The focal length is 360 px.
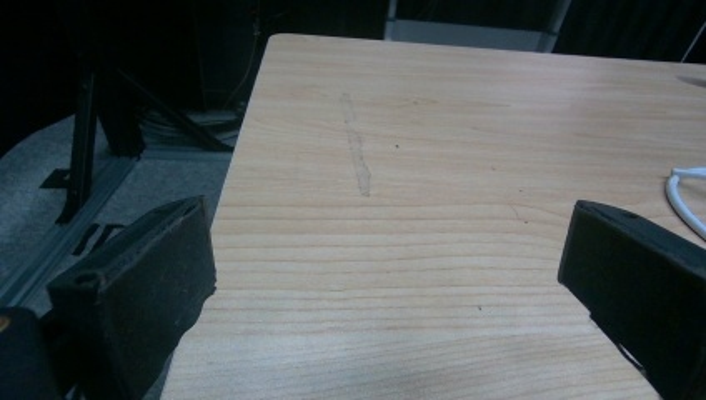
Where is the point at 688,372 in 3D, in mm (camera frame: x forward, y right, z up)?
(63, 58, -30)

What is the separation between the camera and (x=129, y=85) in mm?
1159

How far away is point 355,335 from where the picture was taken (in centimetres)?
14.7

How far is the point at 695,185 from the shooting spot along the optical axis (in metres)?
0.250

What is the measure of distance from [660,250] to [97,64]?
135.0cm

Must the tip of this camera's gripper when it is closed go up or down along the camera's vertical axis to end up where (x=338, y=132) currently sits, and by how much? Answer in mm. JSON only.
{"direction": "up", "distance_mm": 59}

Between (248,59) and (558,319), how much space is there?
156.4 centimetres

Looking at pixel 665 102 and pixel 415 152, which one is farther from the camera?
pixel 665 102

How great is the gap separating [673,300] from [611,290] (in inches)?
0.52

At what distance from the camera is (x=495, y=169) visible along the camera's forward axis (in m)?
0.252

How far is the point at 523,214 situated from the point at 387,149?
0.100 metres

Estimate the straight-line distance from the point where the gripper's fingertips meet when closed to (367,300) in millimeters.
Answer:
60

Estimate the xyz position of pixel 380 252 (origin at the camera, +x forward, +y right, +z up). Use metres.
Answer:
(0.183, 0.014, -0.026)

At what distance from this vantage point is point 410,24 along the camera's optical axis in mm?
1632

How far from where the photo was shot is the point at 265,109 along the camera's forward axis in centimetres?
29.5

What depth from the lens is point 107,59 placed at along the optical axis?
1.075 m

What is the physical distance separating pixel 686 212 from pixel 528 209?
97 millimetres

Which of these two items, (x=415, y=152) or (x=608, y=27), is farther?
(x=608, y=27)

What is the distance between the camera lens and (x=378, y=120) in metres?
0.294

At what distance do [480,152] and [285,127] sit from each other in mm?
147

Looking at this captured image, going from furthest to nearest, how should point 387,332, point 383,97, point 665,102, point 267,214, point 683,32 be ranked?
point 683,32
point 665,102
point 383,97
point 267,214
point 387,332

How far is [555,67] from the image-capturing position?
0.451 metres

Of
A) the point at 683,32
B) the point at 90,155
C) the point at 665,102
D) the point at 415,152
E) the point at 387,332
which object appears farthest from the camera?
the point at 683,32

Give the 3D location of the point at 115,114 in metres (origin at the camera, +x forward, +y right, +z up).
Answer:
(1.173, -0.777, 0.282)

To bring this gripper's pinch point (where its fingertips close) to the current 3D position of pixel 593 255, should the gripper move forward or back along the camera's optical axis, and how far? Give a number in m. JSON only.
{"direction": "back", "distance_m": 0.031}

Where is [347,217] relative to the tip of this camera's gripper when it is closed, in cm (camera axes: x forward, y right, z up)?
(8.8, -1.3, -0.2)
